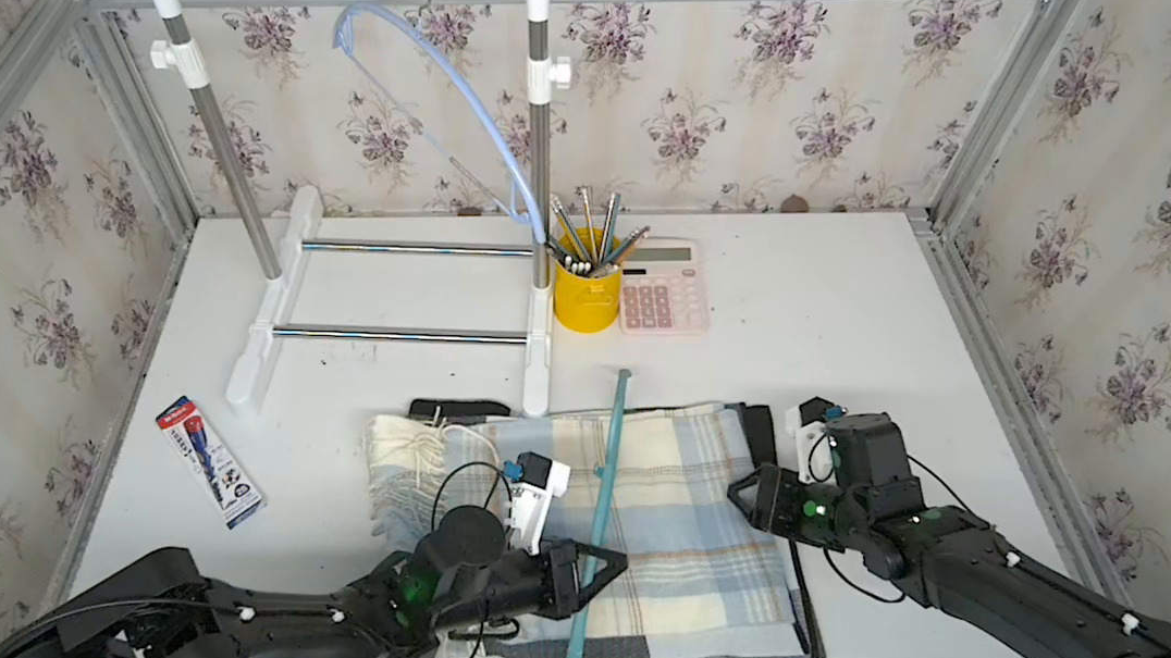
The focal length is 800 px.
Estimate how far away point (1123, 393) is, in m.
0.93
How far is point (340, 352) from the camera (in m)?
1.06
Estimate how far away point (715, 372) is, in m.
1.05
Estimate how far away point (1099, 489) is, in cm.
95.9
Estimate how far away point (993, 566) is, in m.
0.57
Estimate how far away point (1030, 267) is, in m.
1.10
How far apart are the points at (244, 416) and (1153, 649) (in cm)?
90.5
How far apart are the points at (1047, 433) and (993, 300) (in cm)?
21.6
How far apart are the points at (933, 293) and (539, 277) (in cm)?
57.5
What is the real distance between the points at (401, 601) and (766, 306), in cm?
66.6
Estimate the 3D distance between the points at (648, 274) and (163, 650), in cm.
78.3
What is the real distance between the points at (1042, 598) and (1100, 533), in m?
0.56
